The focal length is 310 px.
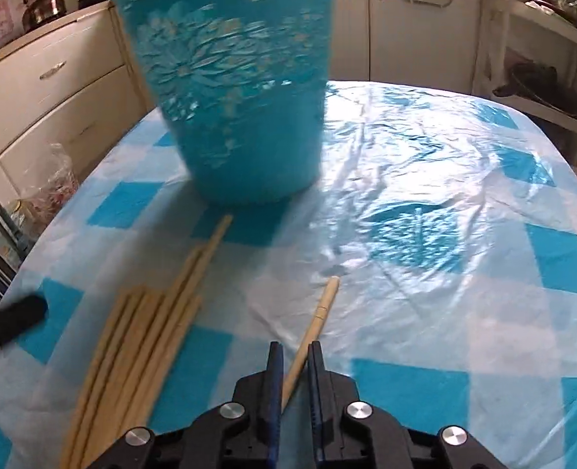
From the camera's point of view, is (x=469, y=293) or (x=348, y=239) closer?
(x=469, y=293)

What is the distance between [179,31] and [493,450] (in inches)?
9.59

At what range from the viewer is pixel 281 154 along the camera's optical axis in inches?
7.34

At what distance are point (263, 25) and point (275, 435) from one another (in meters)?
0.17

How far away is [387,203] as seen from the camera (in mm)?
201

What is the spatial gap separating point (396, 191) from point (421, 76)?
1.01m

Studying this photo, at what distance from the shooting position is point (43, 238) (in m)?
0.22

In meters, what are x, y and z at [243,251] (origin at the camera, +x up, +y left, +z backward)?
(-0.010, 0.027, -0.182)

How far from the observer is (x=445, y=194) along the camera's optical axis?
203 mm

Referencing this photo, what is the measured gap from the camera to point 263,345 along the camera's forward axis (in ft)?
0.45

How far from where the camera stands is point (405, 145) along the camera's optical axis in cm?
25.3

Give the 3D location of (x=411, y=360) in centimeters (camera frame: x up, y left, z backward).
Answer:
(-5.7, -5.7, -12.3)

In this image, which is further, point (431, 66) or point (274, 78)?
point (431, 66)

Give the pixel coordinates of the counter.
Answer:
(24,40)

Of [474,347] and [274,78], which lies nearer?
[474,347]

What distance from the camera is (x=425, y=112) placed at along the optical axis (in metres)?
0.30

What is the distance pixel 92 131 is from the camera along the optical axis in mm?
1144

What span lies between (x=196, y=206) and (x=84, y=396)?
0.490 ft

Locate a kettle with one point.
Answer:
[43, 8]
